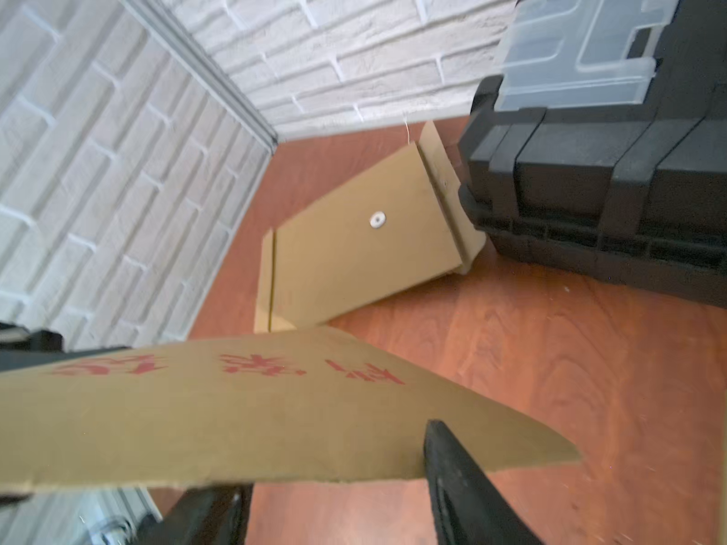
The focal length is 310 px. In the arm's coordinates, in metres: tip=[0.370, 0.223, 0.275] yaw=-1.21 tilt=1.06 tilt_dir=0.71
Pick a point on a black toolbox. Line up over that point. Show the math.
Black toolbox: at (644, 195)
Spot straight below the gripper: (486, 445)
Gap right in the picture ≈ 0.131 m
Gap up in the picture ≈ 0.116 m
Picture right, in the arm's axes = (cos(yaw), sin(yaw)) = (cos(-1.21), sin(-1.21)) = (0.353, -0.936)
Picture up, in the arm's axes = (-sin(yaw), cos(yaw)) = (0.936, 0.353)
Move = gap right · picture right + gap up · picture up = 0.131 · (0.353, -0.936) + 0.116 · (0.936, 0.353) = (0.155, -0.082) m
Goal = tip + move = (0.370, 0.223) + (0.155, -0.082) = (0.525, 0.141) m
Length of the move = √(0.155² + (-0.082)²) = 0.175 m
Already lined up (within 0.02 m)? 0.175 ≥ 0.02, so no
